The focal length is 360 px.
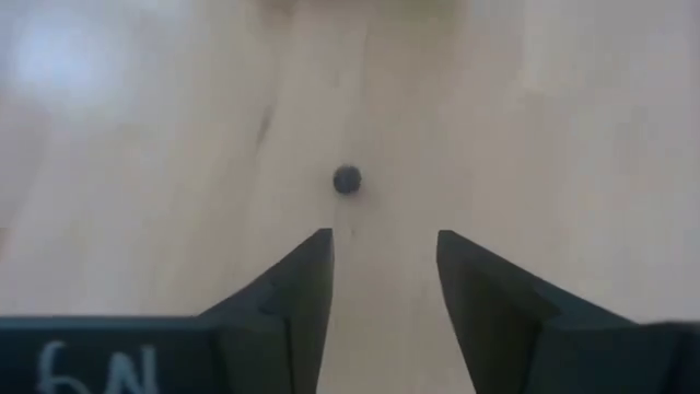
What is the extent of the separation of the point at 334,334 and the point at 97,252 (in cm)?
13.9

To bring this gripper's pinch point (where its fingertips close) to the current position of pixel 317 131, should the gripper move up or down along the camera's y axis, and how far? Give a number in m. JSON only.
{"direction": "up", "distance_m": 0.055}

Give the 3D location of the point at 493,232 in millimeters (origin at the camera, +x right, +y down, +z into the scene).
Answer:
(74, 19, 183)

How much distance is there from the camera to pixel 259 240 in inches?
7.52

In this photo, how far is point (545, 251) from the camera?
7.01 inches

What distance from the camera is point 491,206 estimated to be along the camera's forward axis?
186mm

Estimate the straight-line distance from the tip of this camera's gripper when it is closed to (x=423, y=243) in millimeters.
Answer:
80

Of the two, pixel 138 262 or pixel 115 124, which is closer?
pixel 138 262

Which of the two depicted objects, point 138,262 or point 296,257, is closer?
point 296,257

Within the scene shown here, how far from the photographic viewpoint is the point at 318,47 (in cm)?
22.4

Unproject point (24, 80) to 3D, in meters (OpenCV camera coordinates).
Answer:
(-0.215, -0.076, 0.234)

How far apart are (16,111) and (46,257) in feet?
0.342

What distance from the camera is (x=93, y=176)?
21.0 centimetres

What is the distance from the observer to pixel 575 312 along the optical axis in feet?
0.203

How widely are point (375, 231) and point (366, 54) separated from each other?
0.111 meters

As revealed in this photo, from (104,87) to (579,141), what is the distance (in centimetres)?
28.9

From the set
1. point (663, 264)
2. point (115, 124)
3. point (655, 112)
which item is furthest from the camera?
point (115, 124)

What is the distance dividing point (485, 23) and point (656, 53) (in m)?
0.098

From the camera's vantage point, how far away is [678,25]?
208mm

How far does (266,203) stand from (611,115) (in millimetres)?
198

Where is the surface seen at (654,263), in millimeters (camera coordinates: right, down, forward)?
(149, 34, 172)

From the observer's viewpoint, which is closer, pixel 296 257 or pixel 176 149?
pixel 296 257

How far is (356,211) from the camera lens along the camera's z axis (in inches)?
7.53

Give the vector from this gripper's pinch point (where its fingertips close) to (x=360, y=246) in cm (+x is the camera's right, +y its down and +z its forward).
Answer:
(-0.5, 0.9, 7.7)

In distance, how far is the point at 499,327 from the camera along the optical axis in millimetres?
71

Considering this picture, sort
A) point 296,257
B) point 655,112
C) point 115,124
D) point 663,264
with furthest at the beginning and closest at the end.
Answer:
point 115,124 → point 655,112 → point 663,264 → point 296,257

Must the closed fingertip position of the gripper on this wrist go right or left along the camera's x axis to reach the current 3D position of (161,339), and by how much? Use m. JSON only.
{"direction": "left", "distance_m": 0.029}
